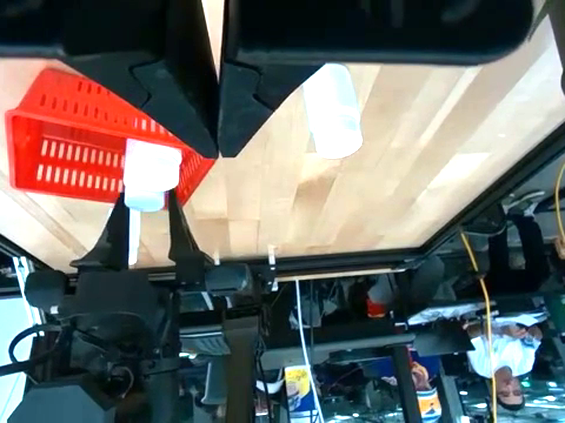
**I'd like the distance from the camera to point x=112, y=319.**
Around 26.1cm.

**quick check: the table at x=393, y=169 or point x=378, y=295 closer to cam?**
The table at x=393, y=169.

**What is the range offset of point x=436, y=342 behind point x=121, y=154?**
Around 191.1cm.

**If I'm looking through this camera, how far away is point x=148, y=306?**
Around 27.5cm.

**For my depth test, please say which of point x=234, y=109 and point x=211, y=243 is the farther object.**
Point x=211, y=243.

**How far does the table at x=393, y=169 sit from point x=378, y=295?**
Around 207.3cm.

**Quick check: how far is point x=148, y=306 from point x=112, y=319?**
Around 2.6cm.

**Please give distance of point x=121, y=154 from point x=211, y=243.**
Around 31.2cm.

